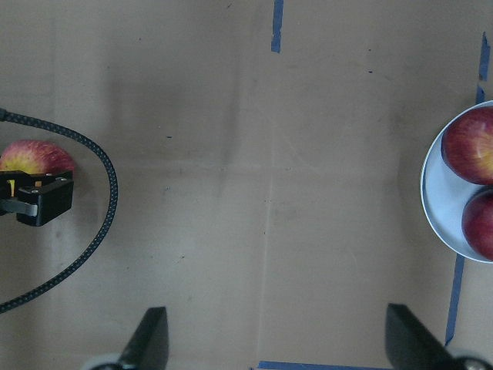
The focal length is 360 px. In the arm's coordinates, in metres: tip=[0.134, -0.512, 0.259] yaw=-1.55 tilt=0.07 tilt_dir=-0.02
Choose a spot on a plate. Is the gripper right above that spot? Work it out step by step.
Plate: at (445, 193)
Going straight down, the gripper lands at: (260, 228)
Error right in the picture ≈ 0.208 m
Error up in the picture ≈ 0.037 m
Picture right, in the arm's axes = (cos(yaw), sin(yaw)) = (cos(-1.55), sin(-1.55)) = (0.021, -1.000)
Picture up, in the arm's axes = (-sin(yaw), cos(yaw)) = (1.000, 0.021)
Move = error right × picture right + error up × picture up = 0.208 × (0.021, -1.000) + 0.037 × (1.000, 0.021) = (0.041, -0.207) m
Goal = tip + move = (0.134, -0.512) + (0.041, -0.207) = (0.175, -0.719) m
Distance to move = √(0.041² + (-0.207)²) = 0.211 m
Lined up (within 0.02 m)? 0.211 ≥ 0.02, so no
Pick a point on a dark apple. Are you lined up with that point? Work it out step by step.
Dark apple: at (467, 136)
Going straight down, the gripper lands at: (260, 228)
Error right in the picture ≈ 0.199 m
Error up in the picture ≈ 0.094 m
Picture right, in the arm's axes = (cos(yaw), sin(yaw)) = (cos(-1.55), sin(-1.55)) = (0.021, -1.000)
Picture up, in the arm's axes = (-sin(yaw), cos(yaw)) = (1.000, 0.021)
Move = error right × picture right + error up × picture up = 0.199 × (0.021, -1.000) + 0.094 × (1.000, 0.021) = (0.098, -0.197) m
Goal = tip + move = (0.134, -0.512) + (0.098, -0.197) = (0.232, -0.709) m
Distance to move = √(0.098² + (-0.197)²) = 0.220 m
Lined up (within 0.02 m)? 0.220 ≥ 0.02, so no
